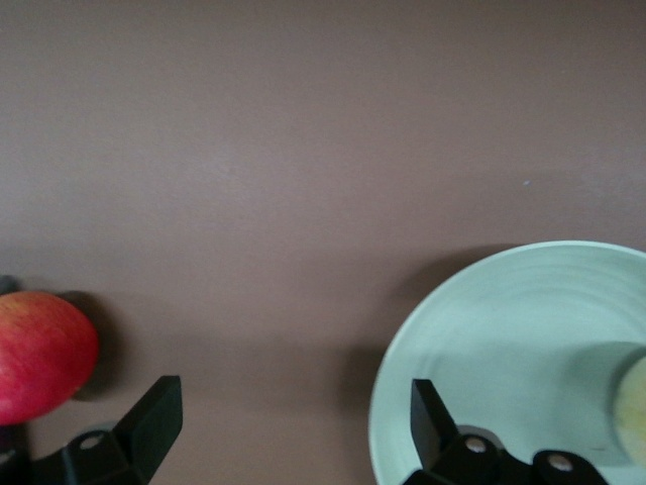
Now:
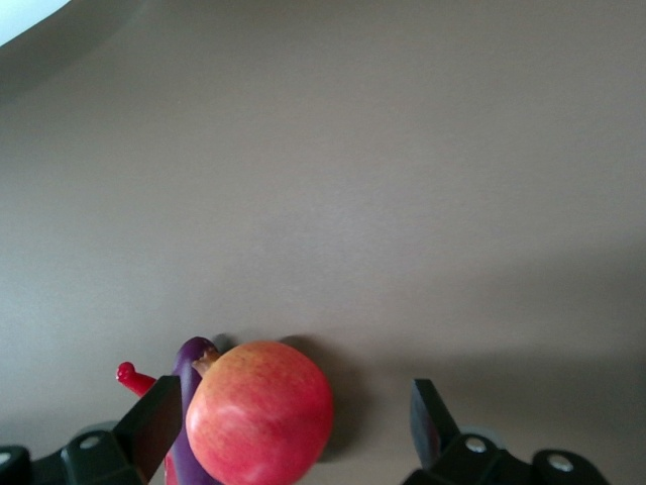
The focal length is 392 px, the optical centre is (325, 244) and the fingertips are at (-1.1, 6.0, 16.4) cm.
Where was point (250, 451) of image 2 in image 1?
out of view
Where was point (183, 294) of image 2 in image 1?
out of view
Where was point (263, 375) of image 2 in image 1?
[22, 325]
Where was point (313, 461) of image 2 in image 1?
[65, 400]
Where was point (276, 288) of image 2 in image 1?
[71, 246]
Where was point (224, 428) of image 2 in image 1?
out of view
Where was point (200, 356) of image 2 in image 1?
out of view
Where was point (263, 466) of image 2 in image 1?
[4, 401]
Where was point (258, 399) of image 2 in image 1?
[10, 346]
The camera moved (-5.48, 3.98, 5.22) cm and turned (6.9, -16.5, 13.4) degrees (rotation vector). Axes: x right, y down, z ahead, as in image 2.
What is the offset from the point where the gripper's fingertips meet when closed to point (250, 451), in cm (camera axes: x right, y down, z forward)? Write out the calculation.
In image 1: out of view, so can't triangulate
Depth ≈ 18.7 cm
Right of the camera = (x - centre x) × depth / focal length = (250 - 325) × 18.7 / 392 = -3.6 cm
Down from the camera = (y - centre y) × depth / focal length = (451 - 244) × 18.7 / 392 = 9.9 cm
Offset = (right, down, depth) - fingertips = (-3.6, 9.9, 18.7) - (-1.1, 6.0, 16.4) = (-2.5, 3.9, 2.3) cm
Between the fingers? no
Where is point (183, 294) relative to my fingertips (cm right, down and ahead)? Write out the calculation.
In image 1: out of view, so can't triangulate
Depth ≈ 28.7 cm
Right of the camera = (x - centre x) × depth / focal length = (183 - 325) × 28.7 / 392 = -10.4 cm
Down from the camera = (y - centre y) × depth / focal length = (294 - 244) × 28.7 / 392 = 3.7 cm
Offset = (right, down, depth) - fingertips = (-10.4, 3.7, 28.7) - (-1.1, 6.0, 16.4) = (-9.3, -2.3, 12.3) cm
Between the fingers? no
